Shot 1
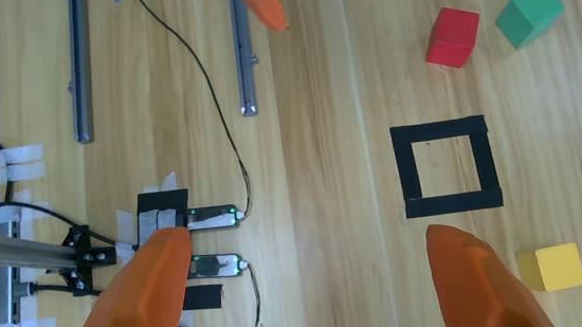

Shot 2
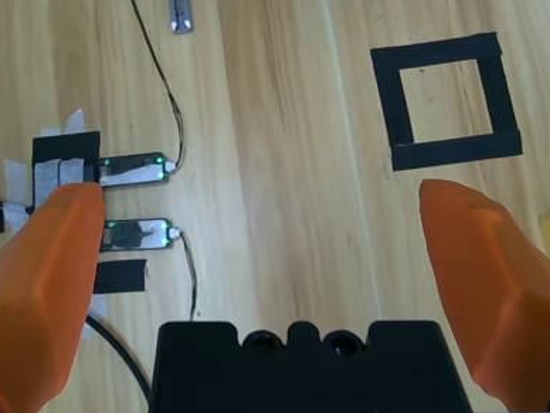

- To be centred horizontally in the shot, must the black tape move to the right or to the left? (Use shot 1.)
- Left.
